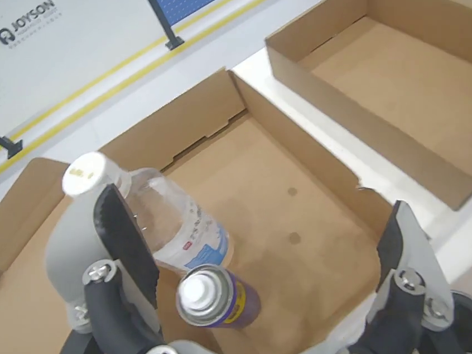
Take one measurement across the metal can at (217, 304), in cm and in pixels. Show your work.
True span ≈ 4.2 cm
Edge pixels: (217, 327), (219, 266)
Span in the image = √((219 − 217)² + (327 − 266)²) = 61 px
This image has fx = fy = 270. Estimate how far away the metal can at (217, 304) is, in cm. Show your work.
Distance from the camera = focal length × true span / span in the image = 270 × 4.2 / 61 = 18.6 cm
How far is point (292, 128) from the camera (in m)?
0.30
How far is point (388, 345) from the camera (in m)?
0.07
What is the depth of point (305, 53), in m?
0.43
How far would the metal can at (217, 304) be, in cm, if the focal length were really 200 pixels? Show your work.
Distance from the camera = focal length × true span / span in the image = 200 × 4.2 / 61 = 13.8 cm
